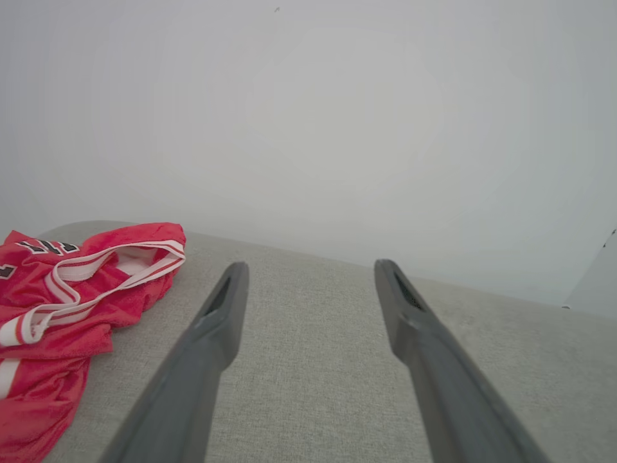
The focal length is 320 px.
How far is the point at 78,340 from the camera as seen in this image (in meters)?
0.224

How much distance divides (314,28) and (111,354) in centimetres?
50.7

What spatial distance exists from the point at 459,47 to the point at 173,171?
1.770ft

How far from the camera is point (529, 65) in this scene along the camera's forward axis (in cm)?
52.0

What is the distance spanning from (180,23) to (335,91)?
26.5 centimetres

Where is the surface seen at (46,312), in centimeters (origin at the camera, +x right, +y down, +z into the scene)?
(-18.1, 5.6, 21.7)

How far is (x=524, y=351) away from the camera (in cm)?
34.9

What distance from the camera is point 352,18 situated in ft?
1.581

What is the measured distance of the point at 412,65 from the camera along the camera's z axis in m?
0.515

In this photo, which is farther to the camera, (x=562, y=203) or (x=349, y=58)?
(x=562, y=203)

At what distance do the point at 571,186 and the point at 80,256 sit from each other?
32.37 inches

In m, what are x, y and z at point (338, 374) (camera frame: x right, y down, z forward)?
(0.026, 0.127, 0.285)

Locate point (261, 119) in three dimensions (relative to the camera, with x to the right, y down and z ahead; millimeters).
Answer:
(-82, -194, 544)

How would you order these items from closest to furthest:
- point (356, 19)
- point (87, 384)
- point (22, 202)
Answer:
point (87, 384), point (356, 19), point (22, 202)

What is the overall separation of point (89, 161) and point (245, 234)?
1.019ft

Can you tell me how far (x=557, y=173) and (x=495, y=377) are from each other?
20.01 inches

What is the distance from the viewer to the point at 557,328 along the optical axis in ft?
1.319

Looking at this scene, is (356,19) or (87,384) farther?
(356,19)

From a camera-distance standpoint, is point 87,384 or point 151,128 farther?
point 151,128

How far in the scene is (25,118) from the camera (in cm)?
54.0

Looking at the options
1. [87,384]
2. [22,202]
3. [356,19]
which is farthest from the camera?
[22,202]

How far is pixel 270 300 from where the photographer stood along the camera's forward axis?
1.183ft

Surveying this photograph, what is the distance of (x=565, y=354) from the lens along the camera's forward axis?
0.356 m
